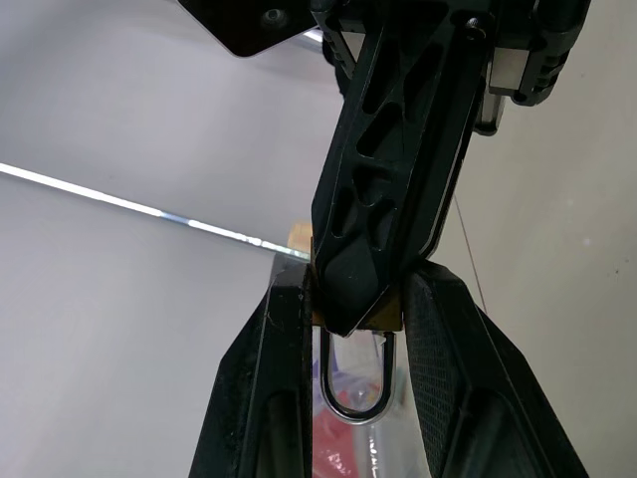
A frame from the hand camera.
<question>Give me the range from the camera to the surface at (476, 17). Answer in m. Use a full sentence.</question>
<answer>The surface at (476, 17) has a depth from the camera of 0.087 metres.</answer>
<question>Please report the distance between the lens and the surface at (431, 109). Answer in m. Use a full sentence.</question>
<answer>The camera sees the surface at (431, 109) at a depth of 0.088 metres.</answer>
<question>How far is the brass padlock at pixel (388, 313) located from the surface at (440, 189), in m? Use a full sentence.</question>
<answer>The brass padlock at pixel (388, 313) and the surface at (440, 189) sit about 0.030 metres from each other.</answer>
